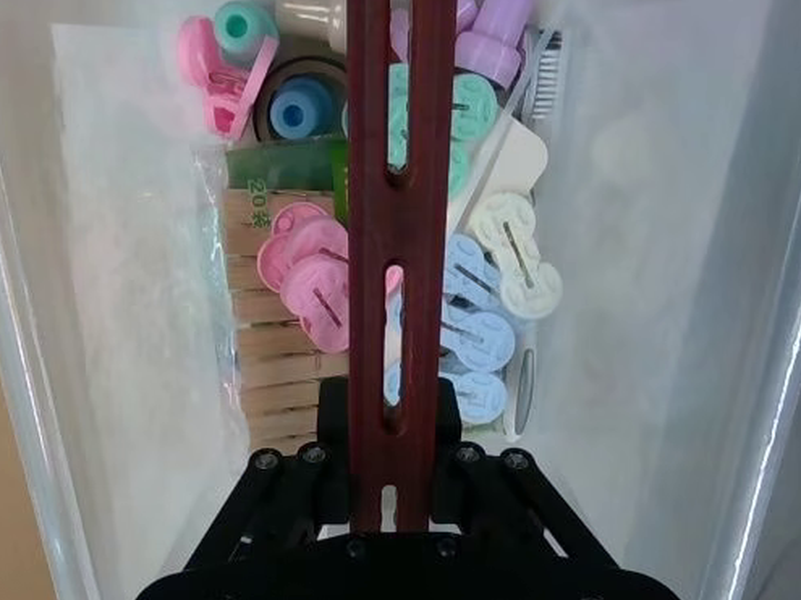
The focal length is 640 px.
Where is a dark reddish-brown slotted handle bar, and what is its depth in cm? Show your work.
Location: (397, 209)
Edges: (350, 237), (442, 237)
Span in the image = 442 − 350 = 92 px
Real span ≈ 2.0 cm
Distance = focal length × real span / span in the image = 640 × 2.0 / 92 = 13.9 cm
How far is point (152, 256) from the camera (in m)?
0.29
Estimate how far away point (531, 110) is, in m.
0.27
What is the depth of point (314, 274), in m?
0.25
